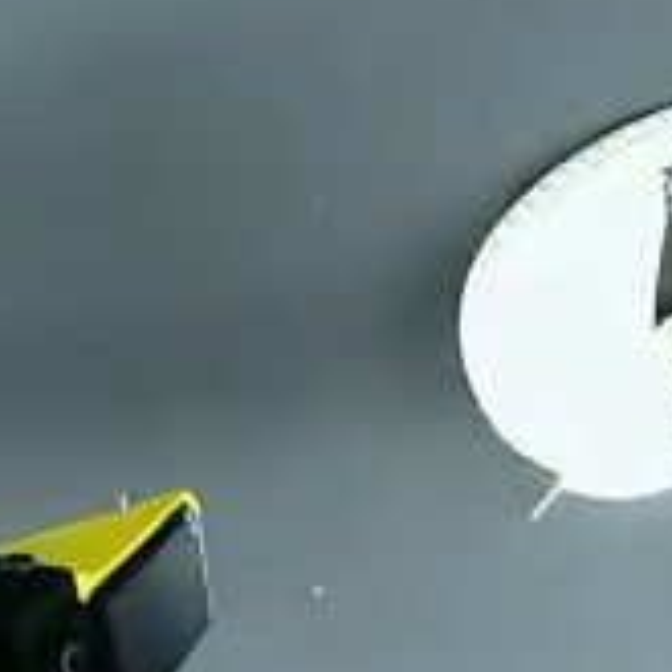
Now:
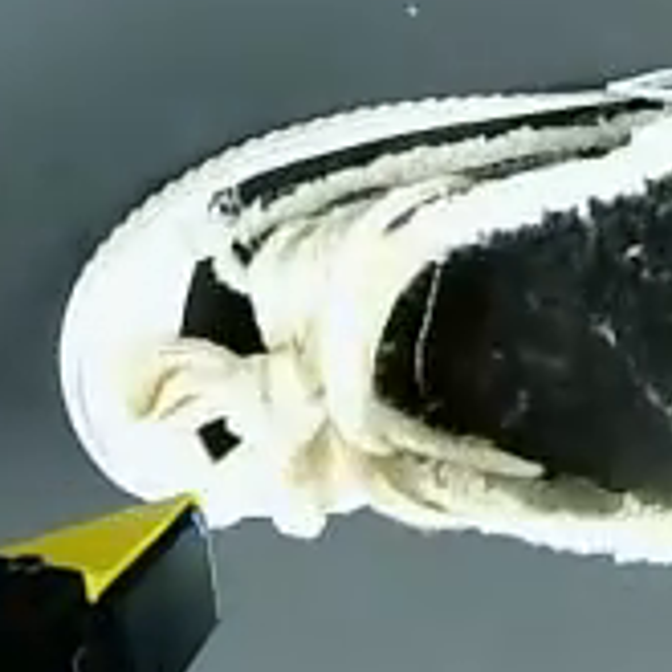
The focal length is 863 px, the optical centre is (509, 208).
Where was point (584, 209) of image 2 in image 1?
out of view
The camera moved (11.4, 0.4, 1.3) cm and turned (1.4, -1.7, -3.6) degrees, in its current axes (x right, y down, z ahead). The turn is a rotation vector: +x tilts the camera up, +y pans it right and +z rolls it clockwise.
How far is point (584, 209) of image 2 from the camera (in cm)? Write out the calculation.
Same point in image 1: out of view, so can't triangulate
Estimated depth ≈ 14.6 cm
